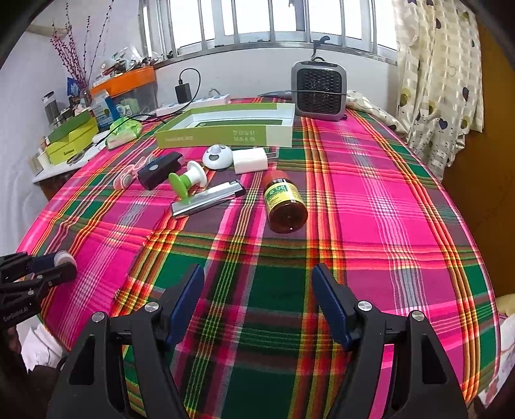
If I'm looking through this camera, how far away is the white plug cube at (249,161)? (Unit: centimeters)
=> Maybe 22.1 centimeters.
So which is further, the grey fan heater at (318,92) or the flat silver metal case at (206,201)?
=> That's the grey fan heater.
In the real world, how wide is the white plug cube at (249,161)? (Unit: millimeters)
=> That'd be about 40 millimeters.
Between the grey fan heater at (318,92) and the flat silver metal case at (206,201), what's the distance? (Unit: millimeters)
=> That's roughly 324 millimeters.
